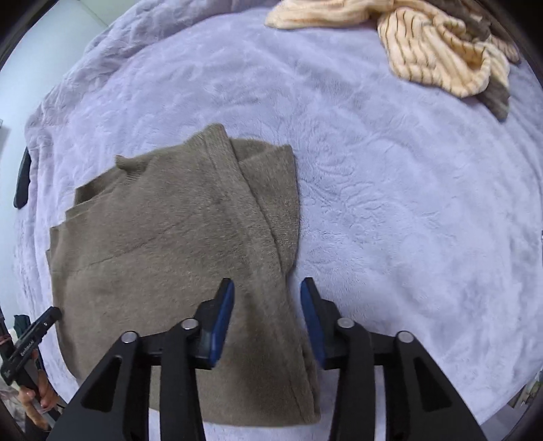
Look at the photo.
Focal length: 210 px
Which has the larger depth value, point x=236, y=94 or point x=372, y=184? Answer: point x=236, y=94
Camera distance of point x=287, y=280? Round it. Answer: 15 centimetres
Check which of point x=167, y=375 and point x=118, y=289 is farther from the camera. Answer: point x=118, y=289
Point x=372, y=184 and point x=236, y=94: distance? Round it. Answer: 16 centimetres
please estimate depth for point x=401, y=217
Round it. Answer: 14 centimetres
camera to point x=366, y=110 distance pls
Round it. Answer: 16 centimetres
